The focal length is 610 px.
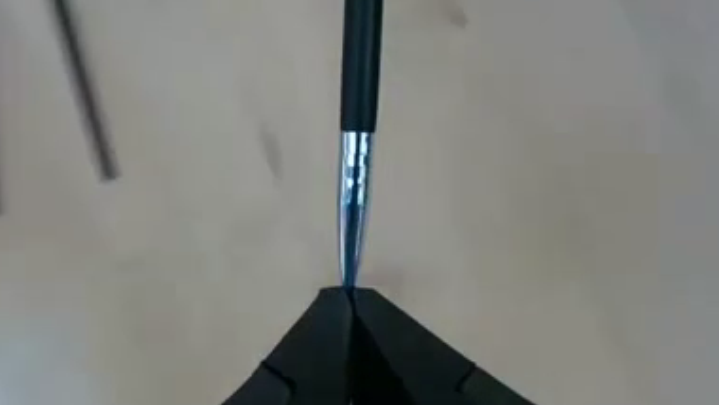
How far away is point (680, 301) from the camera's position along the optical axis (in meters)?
0.217

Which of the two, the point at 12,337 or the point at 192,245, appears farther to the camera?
the point at 12,337

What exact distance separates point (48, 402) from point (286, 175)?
0.598 ft

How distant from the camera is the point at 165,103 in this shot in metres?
0.270

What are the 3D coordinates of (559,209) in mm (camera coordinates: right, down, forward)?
(70, 2, 226)

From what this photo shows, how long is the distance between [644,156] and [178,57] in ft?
0.619

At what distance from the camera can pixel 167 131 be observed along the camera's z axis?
270mm

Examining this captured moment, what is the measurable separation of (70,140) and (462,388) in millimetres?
270

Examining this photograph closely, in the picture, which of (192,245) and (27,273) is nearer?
(192,245)

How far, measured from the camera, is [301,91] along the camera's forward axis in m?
0.251

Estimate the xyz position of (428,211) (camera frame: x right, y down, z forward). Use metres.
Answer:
(0.025, 0.003, 0.239)

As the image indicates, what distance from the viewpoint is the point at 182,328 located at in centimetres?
27.5

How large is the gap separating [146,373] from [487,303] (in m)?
0.163

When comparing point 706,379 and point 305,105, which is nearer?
point 706,379

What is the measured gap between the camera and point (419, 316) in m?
0.243

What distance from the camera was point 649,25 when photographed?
21.5 centimetres

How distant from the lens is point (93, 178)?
0.933 ft
